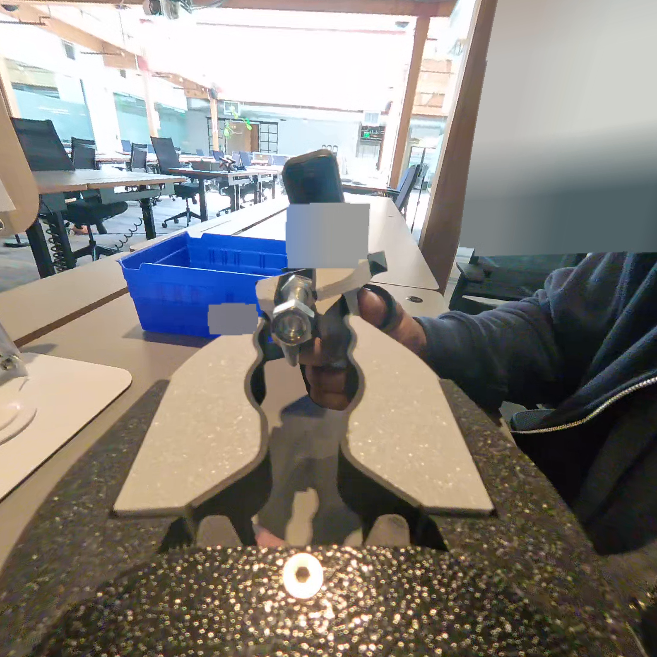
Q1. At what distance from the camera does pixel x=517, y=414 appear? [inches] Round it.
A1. 15 in.

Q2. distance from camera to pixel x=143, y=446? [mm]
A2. 69 mm.

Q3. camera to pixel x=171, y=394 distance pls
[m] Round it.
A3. 0.08 m.

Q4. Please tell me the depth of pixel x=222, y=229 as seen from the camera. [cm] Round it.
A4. 112 cm.

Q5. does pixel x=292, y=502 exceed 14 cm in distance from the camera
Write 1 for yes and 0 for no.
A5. 1

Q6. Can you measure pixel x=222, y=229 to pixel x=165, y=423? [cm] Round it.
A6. 115 cm.

